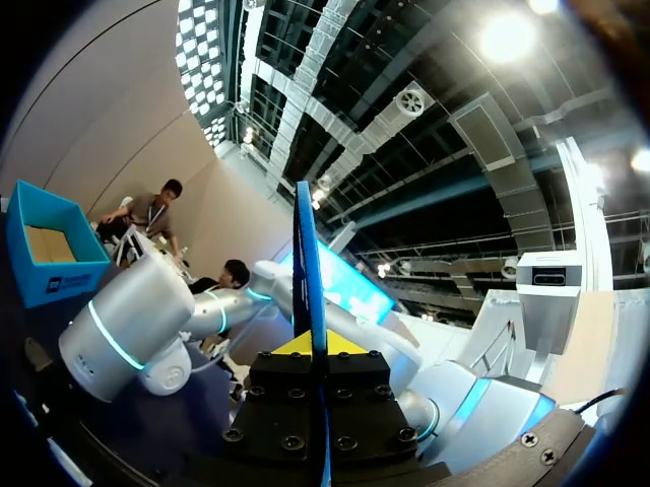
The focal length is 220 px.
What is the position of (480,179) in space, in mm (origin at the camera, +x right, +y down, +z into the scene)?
(3373, -1486, 3502)

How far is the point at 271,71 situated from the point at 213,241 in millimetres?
4859

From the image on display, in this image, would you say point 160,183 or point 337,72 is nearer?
point 160,183

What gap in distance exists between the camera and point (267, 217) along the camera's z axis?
2.232m

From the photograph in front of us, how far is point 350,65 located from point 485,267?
6.052 metres

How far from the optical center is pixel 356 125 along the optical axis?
175.97 inches

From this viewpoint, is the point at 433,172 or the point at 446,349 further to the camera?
the point at 433,172

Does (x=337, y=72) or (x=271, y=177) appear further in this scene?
(x=271, y=177)

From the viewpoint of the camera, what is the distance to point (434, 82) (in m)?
2.486

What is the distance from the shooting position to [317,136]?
5553mm

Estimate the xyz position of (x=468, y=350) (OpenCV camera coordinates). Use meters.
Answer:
(1.460, 1.023, 1.607)

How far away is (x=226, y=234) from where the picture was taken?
2091mm

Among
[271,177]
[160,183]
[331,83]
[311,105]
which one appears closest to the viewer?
[160,183]

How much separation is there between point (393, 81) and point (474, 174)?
2572 mm

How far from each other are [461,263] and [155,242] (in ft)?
22.060

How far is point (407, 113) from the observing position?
10.543 ft

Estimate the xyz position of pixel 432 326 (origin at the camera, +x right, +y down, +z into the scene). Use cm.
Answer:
(153.4, 109.2, 260.3)

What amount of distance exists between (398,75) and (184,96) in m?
3.647

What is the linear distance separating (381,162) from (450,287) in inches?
192.27

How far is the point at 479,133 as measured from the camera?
267.8 centimetres

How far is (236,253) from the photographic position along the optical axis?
2.064 m

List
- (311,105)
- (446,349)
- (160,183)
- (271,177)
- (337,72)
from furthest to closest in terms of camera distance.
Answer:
(271,177) > (311,105) > (337,72) > (446,349) > (160,183)

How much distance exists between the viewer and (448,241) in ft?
17.705
